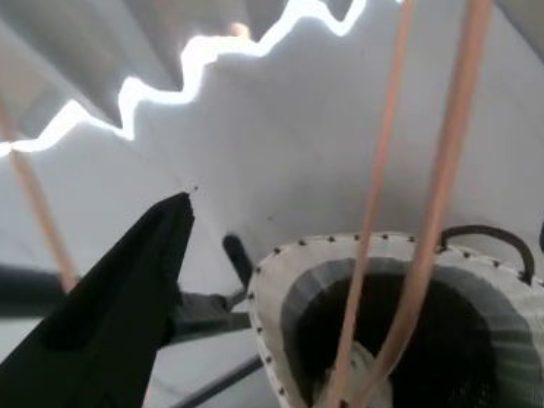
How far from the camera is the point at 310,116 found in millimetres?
1123

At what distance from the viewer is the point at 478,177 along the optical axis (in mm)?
1061

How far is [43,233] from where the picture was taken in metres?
1.116

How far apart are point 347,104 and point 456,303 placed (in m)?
0.527

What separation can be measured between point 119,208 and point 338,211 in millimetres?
494

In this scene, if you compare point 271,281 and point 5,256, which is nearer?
point 271,281

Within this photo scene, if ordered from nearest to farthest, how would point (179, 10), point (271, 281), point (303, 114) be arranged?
point (271, 281) < point (179, 10) < point (303, 114)

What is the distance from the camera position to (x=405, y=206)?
107.9cm

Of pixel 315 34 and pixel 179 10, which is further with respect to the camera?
pixel 315 34

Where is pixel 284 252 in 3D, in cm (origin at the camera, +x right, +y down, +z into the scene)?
(1.8, 6.5, 63.9)

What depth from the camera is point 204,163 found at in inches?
44.10

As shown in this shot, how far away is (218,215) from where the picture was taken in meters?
1.095

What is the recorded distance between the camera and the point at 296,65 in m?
1.145

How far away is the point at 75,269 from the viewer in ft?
3.604

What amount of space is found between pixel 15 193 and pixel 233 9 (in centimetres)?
63.6

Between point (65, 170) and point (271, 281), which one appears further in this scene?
point (65, 170)

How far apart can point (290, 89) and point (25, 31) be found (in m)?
0.535

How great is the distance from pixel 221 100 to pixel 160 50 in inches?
6.93

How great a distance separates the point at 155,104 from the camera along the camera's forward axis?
3.778ft

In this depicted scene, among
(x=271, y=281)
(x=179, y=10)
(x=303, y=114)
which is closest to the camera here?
(x=271, y=281)

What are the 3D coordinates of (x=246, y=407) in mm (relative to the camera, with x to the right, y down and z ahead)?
(-52, 431, 1004)

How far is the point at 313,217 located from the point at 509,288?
0.505 m

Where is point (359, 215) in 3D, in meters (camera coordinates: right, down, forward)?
(0.202, 0.027, 1.076)
